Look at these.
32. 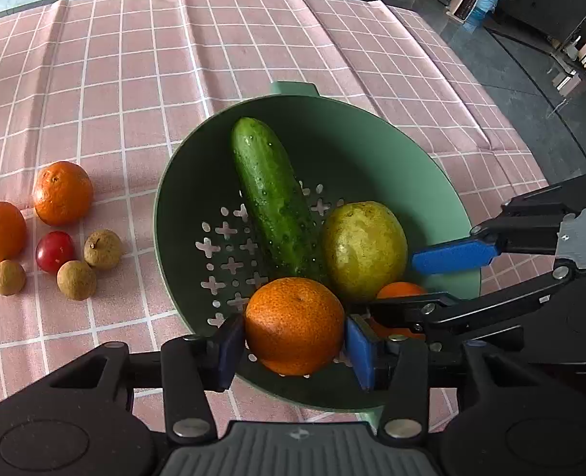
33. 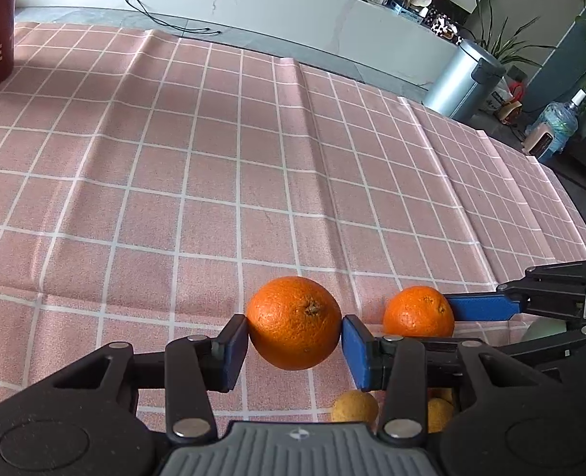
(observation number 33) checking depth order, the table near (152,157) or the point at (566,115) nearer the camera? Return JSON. {"estimate": "table near (152,157)"}
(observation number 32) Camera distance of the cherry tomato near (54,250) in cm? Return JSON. {"estimate_cm": 19}
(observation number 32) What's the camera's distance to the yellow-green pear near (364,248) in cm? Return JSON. {"estimate_cm": 22}
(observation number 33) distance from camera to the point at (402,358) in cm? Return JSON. {"estimate_cm": 9}
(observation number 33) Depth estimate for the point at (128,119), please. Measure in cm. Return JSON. {"estimate_cm": 25}
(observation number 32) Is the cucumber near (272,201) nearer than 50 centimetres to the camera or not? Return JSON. {"estimate": true}
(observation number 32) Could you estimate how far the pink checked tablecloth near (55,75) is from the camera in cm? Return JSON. {"estimate_cm": 28}
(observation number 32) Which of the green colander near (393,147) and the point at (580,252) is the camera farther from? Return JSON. {"estimate": "green colander near (393,147)"}
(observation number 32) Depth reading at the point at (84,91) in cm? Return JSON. {"estimate_cm": 28}
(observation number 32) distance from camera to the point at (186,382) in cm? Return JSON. {"estimate_cm": 8}
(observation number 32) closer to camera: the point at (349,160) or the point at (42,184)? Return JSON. {"estimate": "point at (42,184)"}
